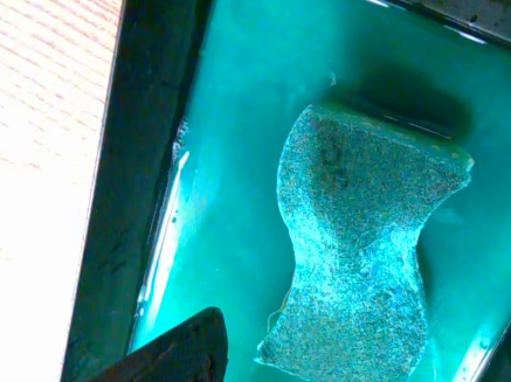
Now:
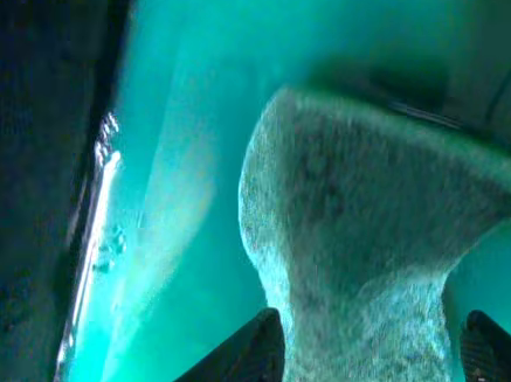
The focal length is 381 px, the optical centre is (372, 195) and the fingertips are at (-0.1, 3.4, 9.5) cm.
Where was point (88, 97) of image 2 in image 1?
[172, 111]
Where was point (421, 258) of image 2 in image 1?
[400, 217]
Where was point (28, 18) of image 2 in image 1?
[149, 64]
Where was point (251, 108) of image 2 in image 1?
[283, 116]
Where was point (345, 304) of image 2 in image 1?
[349, 248]
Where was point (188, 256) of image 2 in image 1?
[234, 215]
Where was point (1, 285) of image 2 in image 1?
[116, 237]
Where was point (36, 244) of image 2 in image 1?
[136, 211]
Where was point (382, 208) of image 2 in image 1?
[373, 184]
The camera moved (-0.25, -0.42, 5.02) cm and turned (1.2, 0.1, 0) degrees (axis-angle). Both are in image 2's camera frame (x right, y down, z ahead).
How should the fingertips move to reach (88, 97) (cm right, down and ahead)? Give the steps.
Match in image 1: (172, 111)
Lens distortion: small
With the camera's turn undone = (172, 111) rotated by (-1.2, -0.1, 0) degrees = (172, 119)
Disparity in x = 172 - 88 = 84 px
Pixels from centre = 172 - 372 = -200 px
Depth = (focal length * move right - pixels from centre * move ahead) / disparity = (381 * (-0.25) - (-200) * 5.02) / 84 = (-95.25 - (-1004)) / 84 = 908.75 / 84 = 10.8 cm
Right of the camera: about -8.2 cm
Down from the camera: about -2.8 cm
From the fingertips = (right, down, depth) - fingertips = (-8.2, -2.8, 10.8) - (-0.1, 3.4, 9.5) = (-8.1, -6.2, 1.3) cm
Between the fingers? no
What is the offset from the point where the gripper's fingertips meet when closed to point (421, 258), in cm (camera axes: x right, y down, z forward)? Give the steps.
Match in image 1: (400, 217)
Lens distortion: small
With the camera's turn undone = (400, 217) rotated by (-1.2, -0.1, 0) degrees = (399, 225)
Disparity in y = 225 - 258 = -33 px
Pixels from centre = 225 - 195 = 30 px
Depth = (focal length * move down - pixels from centre * move ahead) / disparity = (381 * (-0.42) - 30 * 5.02) / (-33) = (-160.02 - 150.6) / (-33) = -310.62 / (-33) = 9.4 cm
Right of the camera = (x - centre x) * depth / focal length = (421 - 372) * 9.4 / 381 = 1.2 cm
Down from the camera = (y - centre y) * depth / focal length = (258 - 195) * 9.4 / 381 = 1.6 cm
From the fingertips = (right, down, depth) - fingertips = (1.2, 1.6, 9.4) - (-0.1, 3.4, 9.5) = (1.3, -1.8, -0.1) cm
Between the fingers? maybe
